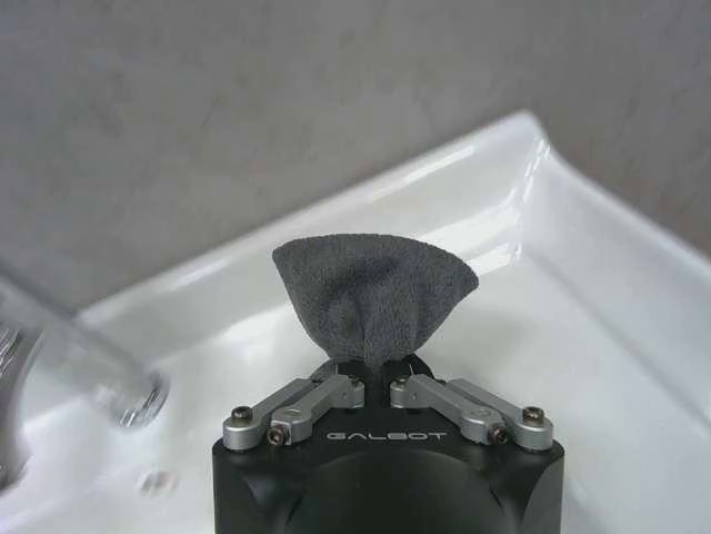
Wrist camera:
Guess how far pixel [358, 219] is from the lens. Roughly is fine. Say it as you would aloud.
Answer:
Three hundred fifty-one millimetres
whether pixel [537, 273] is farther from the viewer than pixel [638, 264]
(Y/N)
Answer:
Y
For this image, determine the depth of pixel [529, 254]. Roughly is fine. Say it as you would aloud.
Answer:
Three hundred forty millimetres
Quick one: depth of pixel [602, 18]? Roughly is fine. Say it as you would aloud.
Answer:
Three hundred six millimetres
